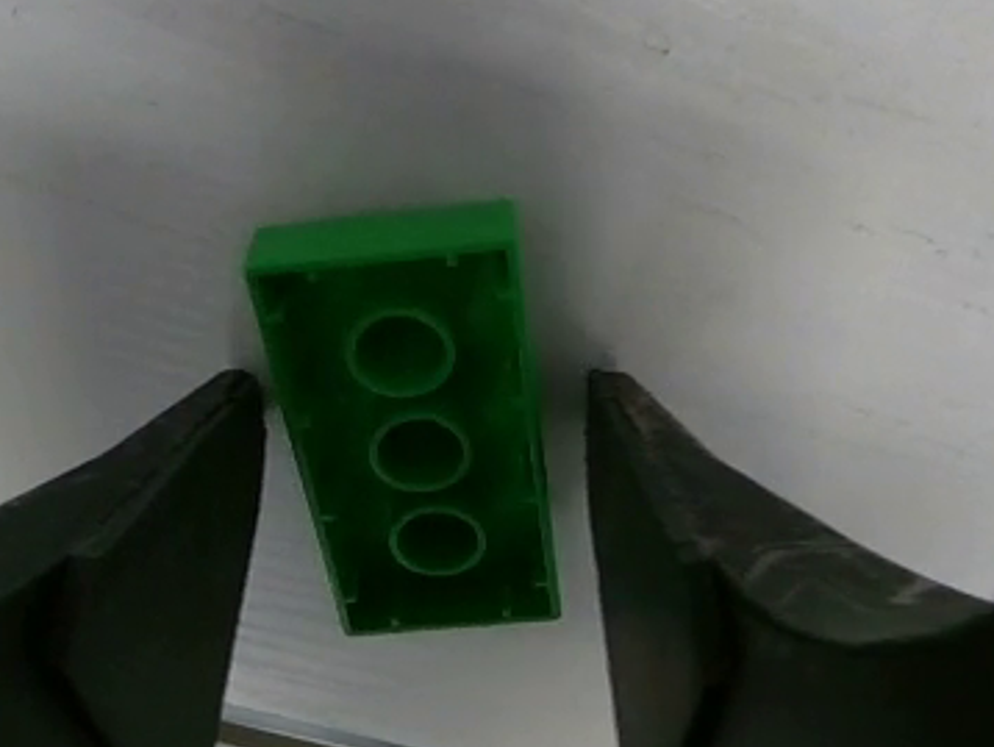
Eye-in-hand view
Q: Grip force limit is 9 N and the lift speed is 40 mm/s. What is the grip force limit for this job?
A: The grip force limit is 9 N.
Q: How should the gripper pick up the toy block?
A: Close both fingers evenly on its long sides and lift it gently.
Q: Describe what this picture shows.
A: A green plastic toy brick lies upside down on a pale, scuffed surface between two dark gripper fingers.
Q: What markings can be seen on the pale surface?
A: Small dark specks and faint streaks
Q: does the green brick seen at (406, 451) fall within 2 centimetres of gripper tips
Answer yes or no.
A: yes
